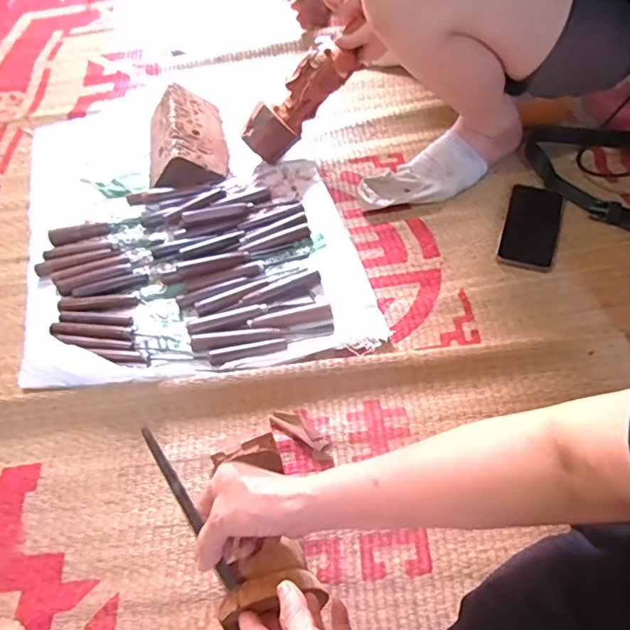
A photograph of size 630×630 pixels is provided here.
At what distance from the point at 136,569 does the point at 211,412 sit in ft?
0.61

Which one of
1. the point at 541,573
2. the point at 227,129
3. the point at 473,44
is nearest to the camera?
the point at 541,573

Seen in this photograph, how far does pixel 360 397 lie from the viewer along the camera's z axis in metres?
0.65

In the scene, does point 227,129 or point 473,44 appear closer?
point 473,44

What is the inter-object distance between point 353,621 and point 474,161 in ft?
2.13

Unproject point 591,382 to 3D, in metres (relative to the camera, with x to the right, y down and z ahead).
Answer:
(0.331, 0.080, 0.625)

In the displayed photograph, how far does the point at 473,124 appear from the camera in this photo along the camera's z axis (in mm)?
774

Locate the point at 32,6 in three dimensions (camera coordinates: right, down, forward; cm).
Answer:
(-67.3, -73.3, 124.3)

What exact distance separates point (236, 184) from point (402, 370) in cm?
42.7

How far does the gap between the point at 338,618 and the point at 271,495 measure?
0.383ft

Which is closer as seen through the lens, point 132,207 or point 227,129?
point 132,207

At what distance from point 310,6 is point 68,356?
82.8 cm

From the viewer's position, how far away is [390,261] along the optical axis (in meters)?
0.76

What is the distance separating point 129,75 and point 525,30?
0.79 m

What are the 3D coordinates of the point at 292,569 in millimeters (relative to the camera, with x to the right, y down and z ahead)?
(-20, 226, 464)

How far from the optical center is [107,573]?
0.56 metres

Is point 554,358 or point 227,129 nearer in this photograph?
point 554,358

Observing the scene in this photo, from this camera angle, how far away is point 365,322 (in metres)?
0.69

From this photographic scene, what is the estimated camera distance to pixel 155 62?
1.08 meters

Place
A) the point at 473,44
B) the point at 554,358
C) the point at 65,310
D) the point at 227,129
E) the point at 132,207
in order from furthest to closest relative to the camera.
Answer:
the point at 227,129, the point at 132,207, the point at 65,310, the point at 554,358, the point at 473,44

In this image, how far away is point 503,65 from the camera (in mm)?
630

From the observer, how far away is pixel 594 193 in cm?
78.8

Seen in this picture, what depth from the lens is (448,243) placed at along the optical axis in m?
0.76
